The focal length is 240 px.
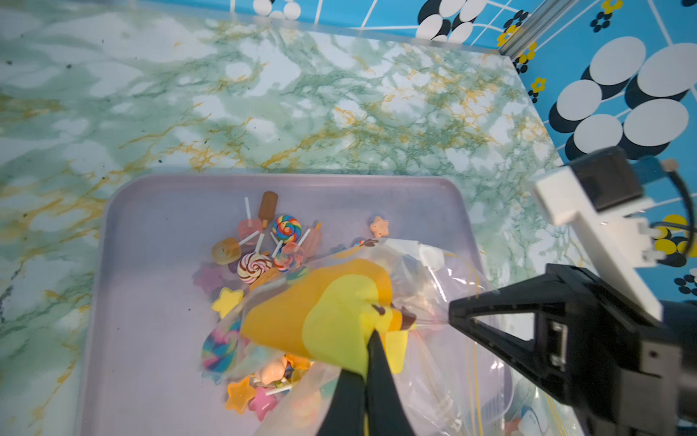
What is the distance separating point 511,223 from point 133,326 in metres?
0.48

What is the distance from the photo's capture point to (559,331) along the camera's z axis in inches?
6.18

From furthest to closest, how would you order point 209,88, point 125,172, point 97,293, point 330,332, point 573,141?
point 573,141 > point 209,88 > point 125,172 > point 97,293 > point 330,332

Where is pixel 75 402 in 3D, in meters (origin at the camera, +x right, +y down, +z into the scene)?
(-0.192, 0.124, 0.165)

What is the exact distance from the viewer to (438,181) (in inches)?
13.94

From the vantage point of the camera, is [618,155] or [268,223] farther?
[268,223]

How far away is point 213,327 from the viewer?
0.20 meters

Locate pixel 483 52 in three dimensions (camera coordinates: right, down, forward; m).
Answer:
(0.276, -0.321, 0.550)

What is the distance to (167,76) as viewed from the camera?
0.829 feet

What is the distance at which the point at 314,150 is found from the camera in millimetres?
296

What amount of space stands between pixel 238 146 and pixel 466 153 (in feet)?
1.13

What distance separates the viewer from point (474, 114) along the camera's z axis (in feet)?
1.49

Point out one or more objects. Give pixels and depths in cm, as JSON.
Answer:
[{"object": "tray", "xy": [151, 302], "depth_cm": 19.4}]

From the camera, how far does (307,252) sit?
252mm

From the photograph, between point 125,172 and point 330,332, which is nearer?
point 330,332

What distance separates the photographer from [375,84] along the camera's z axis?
0.37 meters

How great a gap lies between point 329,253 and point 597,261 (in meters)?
0.21

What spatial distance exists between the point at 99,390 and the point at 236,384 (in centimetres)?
8.7
